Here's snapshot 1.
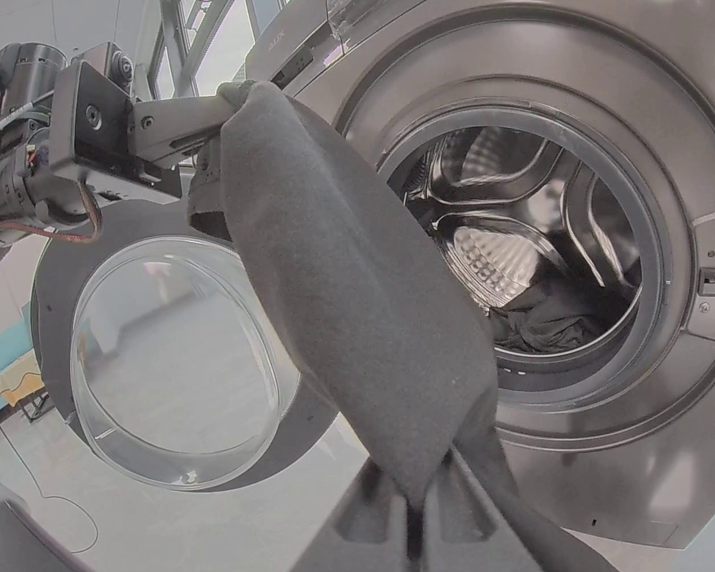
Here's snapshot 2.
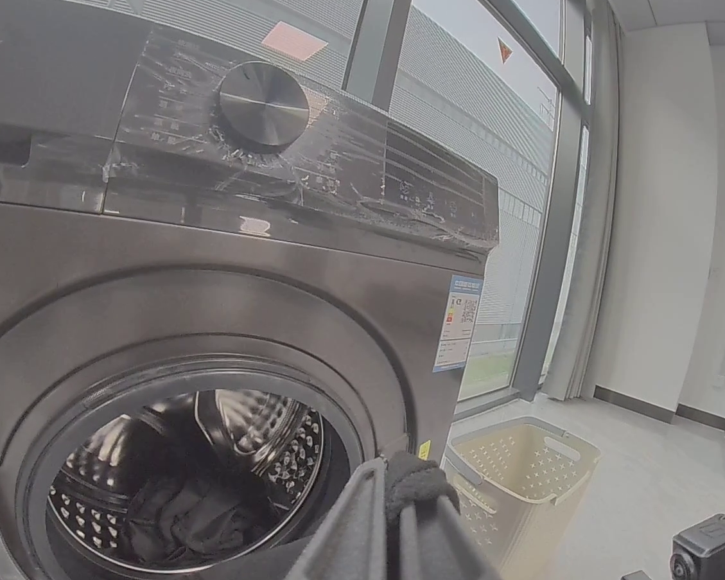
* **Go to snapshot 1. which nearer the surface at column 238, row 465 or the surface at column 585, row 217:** surface at column 238, row 465
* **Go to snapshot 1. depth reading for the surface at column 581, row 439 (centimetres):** 25.3
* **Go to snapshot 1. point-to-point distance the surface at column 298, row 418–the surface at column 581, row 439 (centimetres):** 36.3
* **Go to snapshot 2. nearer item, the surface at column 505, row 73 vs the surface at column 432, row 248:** surface at column 432, row 248
